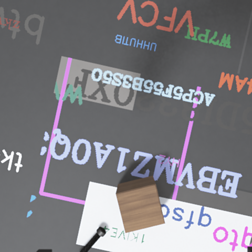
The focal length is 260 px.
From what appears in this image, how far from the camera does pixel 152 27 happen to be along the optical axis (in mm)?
253

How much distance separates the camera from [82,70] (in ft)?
0.84

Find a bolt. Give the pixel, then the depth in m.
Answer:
(94, 239), 0.252 m

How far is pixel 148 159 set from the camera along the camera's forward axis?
25.5 centimetres

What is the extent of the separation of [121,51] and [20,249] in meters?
0.22

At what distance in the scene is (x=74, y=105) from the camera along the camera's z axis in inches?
10.11

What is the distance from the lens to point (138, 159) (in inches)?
10.07

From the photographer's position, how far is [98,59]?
255mm

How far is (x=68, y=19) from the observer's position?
0.26 meters

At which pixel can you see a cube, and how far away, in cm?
(140, 204), 22.1 cm

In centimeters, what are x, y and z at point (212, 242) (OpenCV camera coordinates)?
(8.5, 11.5, 25.5)

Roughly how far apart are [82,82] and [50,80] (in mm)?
31

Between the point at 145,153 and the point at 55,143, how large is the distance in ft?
0.29

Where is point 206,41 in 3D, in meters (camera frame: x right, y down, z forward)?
(0.077, -0.082, 0.251)

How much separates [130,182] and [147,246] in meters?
0.07

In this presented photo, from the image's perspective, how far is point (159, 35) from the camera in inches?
9.95
